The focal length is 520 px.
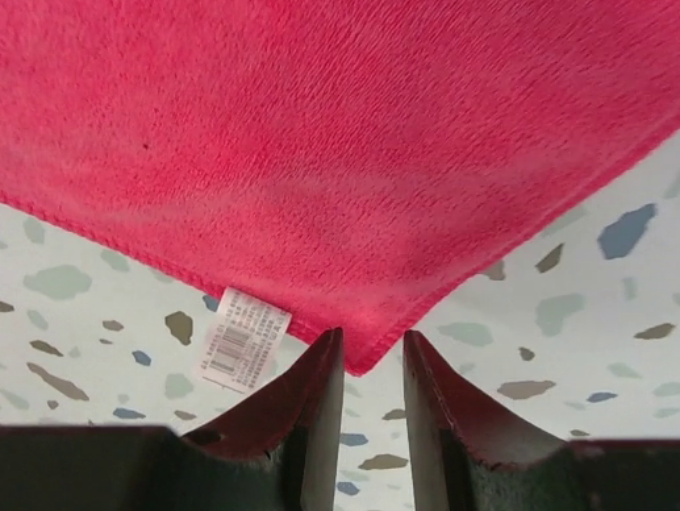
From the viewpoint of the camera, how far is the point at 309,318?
0.19 meters

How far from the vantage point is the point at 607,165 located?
13.7 centimetres

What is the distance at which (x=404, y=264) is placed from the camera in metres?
0.17

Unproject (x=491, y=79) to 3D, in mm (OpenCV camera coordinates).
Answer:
(38, -44, 128)

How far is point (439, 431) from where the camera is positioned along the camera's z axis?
7.7 cm

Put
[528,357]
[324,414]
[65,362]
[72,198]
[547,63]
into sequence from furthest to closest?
1. [65,362]
2. [528,357]
3. [72,198]
4. [547,63]
5. [324,414]

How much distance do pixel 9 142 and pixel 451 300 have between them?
0.15 m

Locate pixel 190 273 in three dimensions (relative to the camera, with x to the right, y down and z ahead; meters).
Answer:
(-0.052, 0.006, 0.183)

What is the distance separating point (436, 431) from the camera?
3.09 inches

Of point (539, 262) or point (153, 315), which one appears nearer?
point (539, 262)

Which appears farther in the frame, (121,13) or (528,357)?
(528,357)

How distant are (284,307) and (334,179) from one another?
56mm

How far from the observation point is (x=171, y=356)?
0.22m

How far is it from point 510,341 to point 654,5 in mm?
116

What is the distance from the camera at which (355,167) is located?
0.15 metres

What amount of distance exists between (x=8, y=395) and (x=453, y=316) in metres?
0.22

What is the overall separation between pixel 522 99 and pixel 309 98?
0.180 ft

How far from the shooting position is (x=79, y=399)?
25.1 cm

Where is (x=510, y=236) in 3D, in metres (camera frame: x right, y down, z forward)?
(0.052, -0.006, 0.155)

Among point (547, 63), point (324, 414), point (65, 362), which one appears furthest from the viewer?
point (65, 362)

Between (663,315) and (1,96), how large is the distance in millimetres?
217

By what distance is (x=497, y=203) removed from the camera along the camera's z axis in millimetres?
149

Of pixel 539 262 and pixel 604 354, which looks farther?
pixel 604 354
